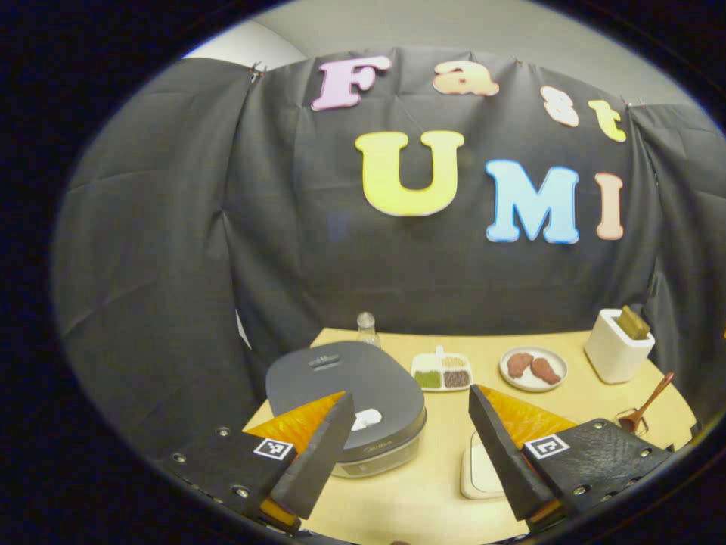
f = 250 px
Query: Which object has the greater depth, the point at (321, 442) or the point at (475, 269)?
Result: The point at (475, 269)
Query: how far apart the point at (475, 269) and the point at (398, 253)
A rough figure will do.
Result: 27 centimeters
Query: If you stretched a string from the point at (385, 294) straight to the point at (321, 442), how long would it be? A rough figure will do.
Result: 74 centimeters
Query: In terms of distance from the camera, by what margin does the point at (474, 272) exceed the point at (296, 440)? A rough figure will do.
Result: 67 centimeters
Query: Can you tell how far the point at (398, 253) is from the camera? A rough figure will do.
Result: 78 centimeters
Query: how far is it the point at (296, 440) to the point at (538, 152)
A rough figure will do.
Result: 97 centimeters
